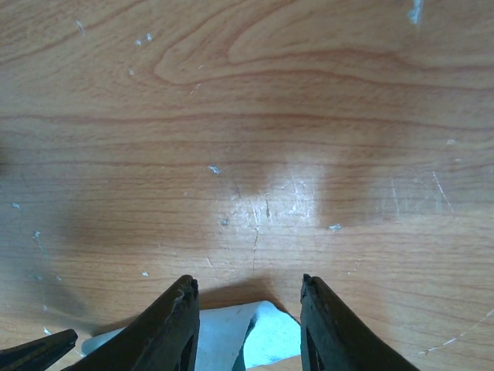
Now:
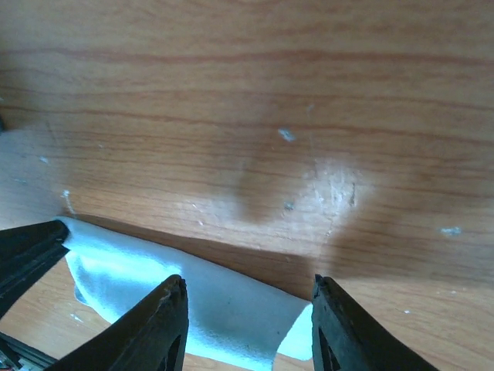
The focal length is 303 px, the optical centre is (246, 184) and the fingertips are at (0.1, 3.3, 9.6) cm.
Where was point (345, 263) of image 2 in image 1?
[273, 263]
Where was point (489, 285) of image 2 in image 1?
[368, 263]
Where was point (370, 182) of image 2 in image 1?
[276, 198]
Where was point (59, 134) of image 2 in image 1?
[32, 182]
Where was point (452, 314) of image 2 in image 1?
[352, 291]
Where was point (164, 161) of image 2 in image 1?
[125, 196]
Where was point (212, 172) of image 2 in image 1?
[164, 202]
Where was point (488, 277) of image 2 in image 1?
[366, 257]
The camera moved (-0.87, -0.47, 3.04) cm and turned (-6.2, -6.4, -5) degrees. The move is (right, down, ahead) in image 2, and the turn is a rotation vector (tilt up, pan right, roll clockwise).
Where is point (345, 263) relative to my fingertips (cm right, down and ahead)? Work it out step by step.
In image 1: (273, 263)
Lens distortion: small
Corrected for the turn = (273, 263) rotated by (6.2, 6.4, 5) degrees = (301, 233)
Disparity in x = 301 - 345 = -44 px
Pixels from centre = 301 - 246 = 55 px
Depth = (focal length * move right - pixels from centre * move ahead) / disparity = (303 * (-0.87) - 55 * 3.04) / (-44) = (-263.61 - 167.2) / (-44) = -430.81 / (-44) = 9.8 cm
Right of the camera = (x - centre x) * depth / focal length = (345 - 246) * 9.8 / 303 = 3.2 cm
Down from the camera = (y - centre y) * depth / focal length = (263 - 184) * 9.8 / 303 = 2.6 cm
Offset = (right, down, depth) - fingertips = (3.2, 2.6, 9.8) - (0.1, 3.3, 9.6) = (3.1, -0.7, 0.2) cm
Is that point where the fingertips would close? maybe
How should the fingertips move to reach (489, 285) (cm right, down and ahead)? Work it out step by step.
In image 1: (368, 263)
Lens distortion: small
Corrected for the turn = (368, 263) rotated by (6.2, 6.4, 5) degrees = (399, 244)
Disparity in x = 399 - 489 = -90 px
Pixels from centre = 399 - 246 = 153 px
Depth = (focal length * move right - pixels from centre * move ahead) / disparity = (303 * (-0.87) - 153 * 3.04) / (-90) = (-263.61 - 465.12) / (-90) = -728.73 / (-90) = 8.1 cm
Right of the camera = (x - centre x) * depth / focal length = (489 - 246) * 8.1 / 303 = 6.5 cm
Down from the camera = (y - centre y) * depth / focal length = (285 - 184) * 8.1 / 303 = 2.7 cm
Offset = (right, down, depth) - fingertips = (6.5, 2.7, 8.1) - (0.1, 3.3, 9.6) = (6.4, -0.6, -1.5) cm
Is that point where the fingertips would close? no
